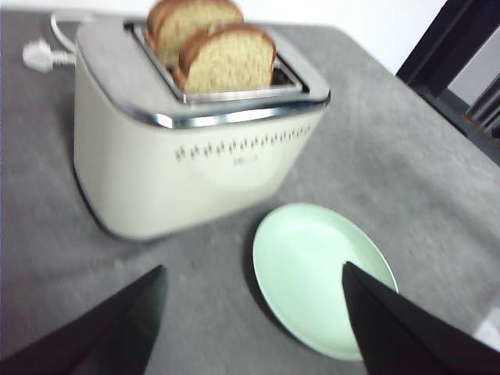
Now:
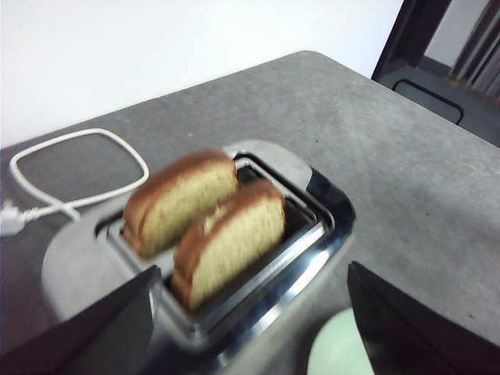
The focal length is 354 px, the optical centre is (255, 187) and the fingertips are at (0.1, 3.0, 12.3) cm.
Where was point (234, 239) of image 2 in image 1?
[229, 57]
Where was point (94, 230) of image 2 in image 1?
[123, 24]
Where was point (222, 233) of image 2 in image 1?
[221, 39]
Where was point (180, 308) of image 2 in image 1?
[175, 85]
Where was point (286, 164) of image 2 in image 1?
[286, 49]
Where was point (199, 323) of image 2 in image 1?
[187, 95]
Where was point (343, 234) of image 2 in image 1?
[315, 103]
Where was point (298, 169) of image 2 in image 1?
[295, 55]
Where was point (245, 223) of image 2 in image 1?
[241, 48]
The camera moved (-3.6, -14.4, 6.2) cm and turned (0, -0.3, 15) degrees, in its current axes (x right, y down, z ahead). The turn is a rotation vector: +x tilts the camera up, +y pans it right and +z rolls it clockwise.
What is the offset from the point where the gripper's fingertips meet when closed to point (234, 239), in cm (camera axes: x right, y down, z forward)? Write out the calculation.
Match in image 1: (229, 57)
Lens distortion: small
Without the rotation = (229, 57) rotated by (0, 0.3, -15) degrees = (198, 68)
Shift in y = 68 - 239 = -171 px
Pixels from centre = 68 - 187 = -119 px
Depth = (focal length * move down - pixels from centre * move ahead) / shift = (354 * (-14.4) - (-119) * 6.2) / (-171) = (-5097.6 - (-737.8)) / (-171) = -4359.8 / (-171) = 25.5 cm
Right of the camera = (x - centre x) * depth / focal length = (234 - 255) * 25.5 / 354 = -1.5 cm
Down from the camera = (y - centre y) * depth / focal length = (239 - 187) * 25.5 / 354 = 3.7 cm
Offset = (right, down, depth) - fingertips = (-1.5, 3.7, 25.5) - (0.1, 3.0, 12.3) = (-1.6, 0.7, 13.2) cm
Between the fingers? no
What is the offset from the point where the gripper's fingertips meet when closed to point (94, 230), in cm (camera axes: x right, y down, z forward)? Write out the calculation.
Match in image 1: (123, 24)
Lens distortion: small
Without the rotation = (123, 24) rotated by (0, 0.3, -15) degrees = (88, 64)
Shift in y = 64 - 230 = -166 px
Pixels from centre = 64 - 187 = -123 px
Depth = (focal length * move down - pixels from centre * move ahead) / shift = (354 * (-14.4) - (-123) * 6.2) / (-166) = (-5097.6 - (-762.6)) / (-166) = -4335 / (-166) = 26.1 cm
Right of the camera = (x - centre x) * depth / focal length = (94 - 255) * 26.1 / 354 = -11.9 cm
Down from the camera = (y - centre y) * depth / focal length = (230 - 187) * 26.1 / 354 = 3.2 cm
Offset = (right, down, depth) - fingertips = (-11.9, 3.2, 26.1) - (0.1, 3.0, 12.3) = (-12.0, 0.2, 13.8) cm
Between the fingers? no
